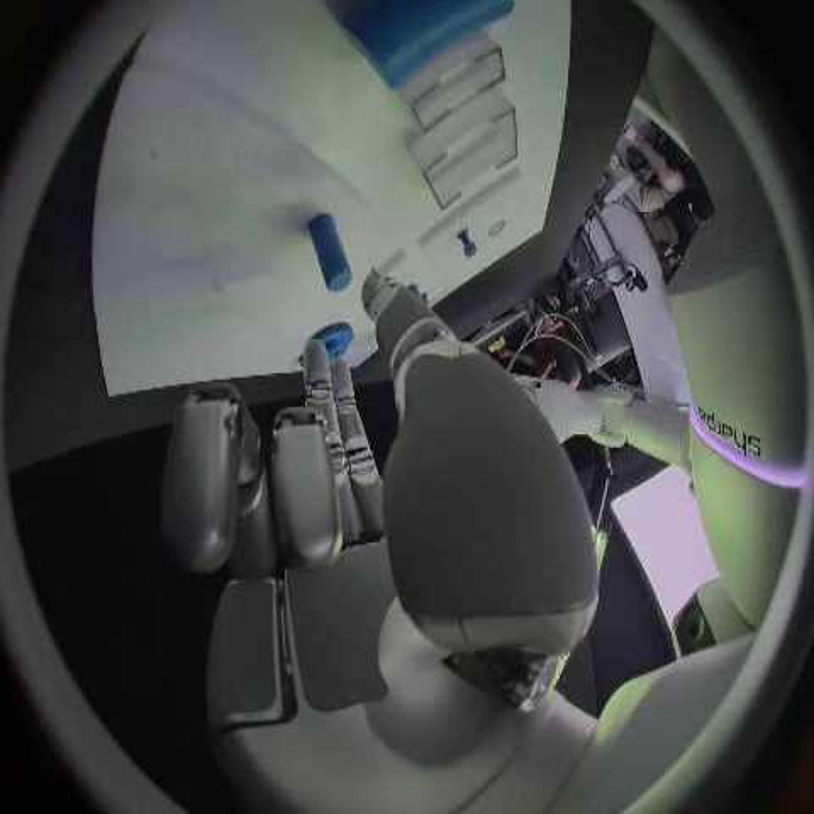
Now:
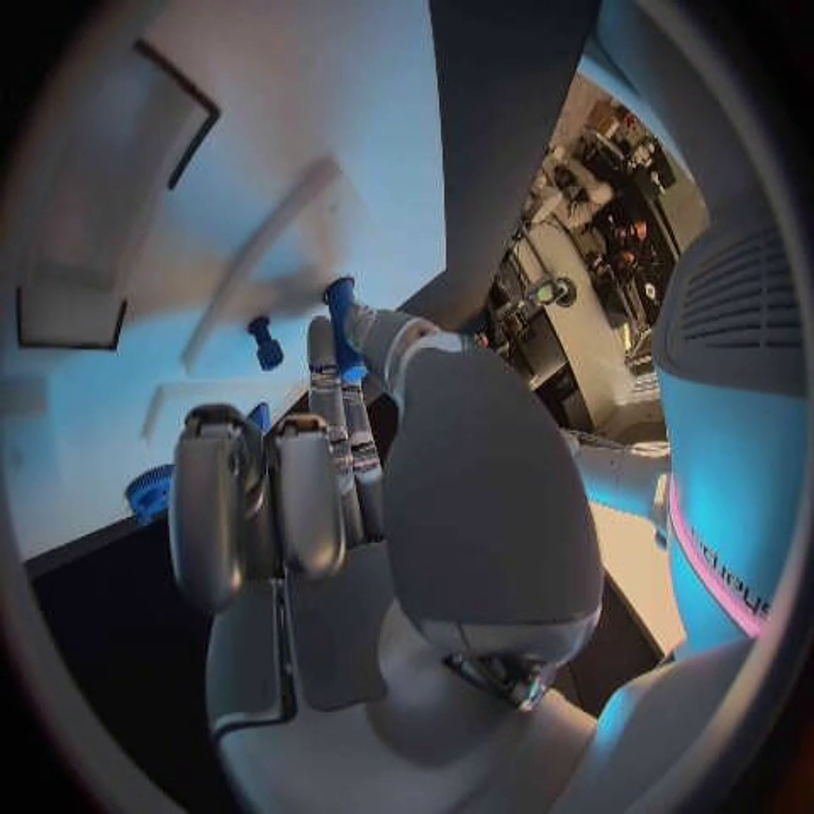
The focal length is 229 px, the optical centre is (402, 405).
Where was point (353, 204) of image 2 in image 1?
[517, 188]
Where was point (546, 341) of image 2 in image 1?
[613, 323]
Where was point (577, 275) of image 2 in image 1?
[647, 261]
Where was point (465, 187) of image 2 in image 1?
[561, 184]
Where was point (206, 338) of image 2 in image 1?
[440, 231]
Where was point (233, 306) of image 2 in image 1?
[461, 219]
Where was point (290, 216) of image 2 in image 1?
[498, 188]
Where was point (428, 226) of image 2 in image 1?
[540, 203]
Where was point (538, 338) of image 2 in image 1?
[605, 318]
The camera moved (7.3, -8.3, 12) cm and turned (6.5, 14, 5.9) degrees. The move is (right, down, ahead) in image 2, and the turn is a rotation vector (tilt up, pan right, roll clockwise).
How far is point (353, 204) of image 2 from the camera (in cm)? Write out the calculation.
In image 1: (517, 188)
Lens distortion: too large to triangulate
Depth by eye: about 9.0 cm
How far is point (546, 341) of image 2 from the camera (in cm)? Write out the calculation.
In image 1: (613, 323)
Lens distortion: too large to triangulate
Depth by eye: about 132.4 cm
